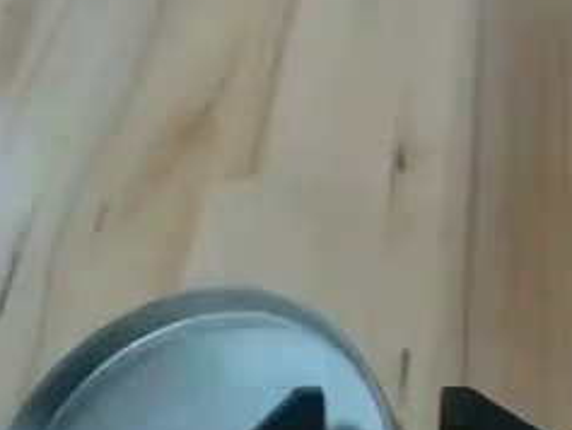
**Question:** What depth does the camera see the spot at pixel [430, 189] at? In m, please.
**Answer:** 0.250m

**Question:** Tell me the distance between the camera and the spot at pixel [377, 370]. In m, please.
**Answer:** 0.220m

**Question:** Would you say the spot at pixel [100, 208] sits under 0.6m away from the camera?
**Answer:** yes

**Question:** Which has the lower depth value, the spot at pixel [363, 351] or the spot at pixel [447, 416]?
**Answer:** the spot at pixel [447, 416]

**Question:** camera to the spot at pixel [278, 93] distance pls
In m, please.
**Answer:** 0.307m

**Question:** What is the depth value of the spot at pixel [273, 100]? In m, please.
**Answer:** 0.305m

